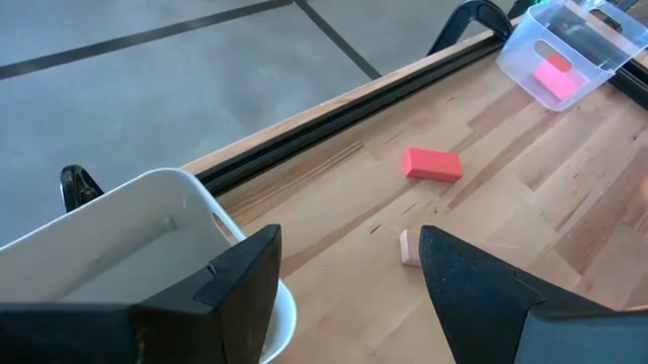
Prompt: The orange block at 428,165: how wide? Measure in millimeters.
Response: 32

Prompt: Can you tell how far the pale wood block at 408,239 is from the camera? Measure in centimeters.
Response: 31.0

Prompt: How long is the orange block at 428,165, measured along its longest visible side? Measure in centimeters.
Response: 6.6

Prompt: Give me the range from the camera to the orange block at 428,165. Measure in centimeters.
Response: 35.4

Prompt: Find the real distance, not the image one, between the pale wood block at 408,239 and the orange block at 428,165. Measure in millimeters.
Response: 91

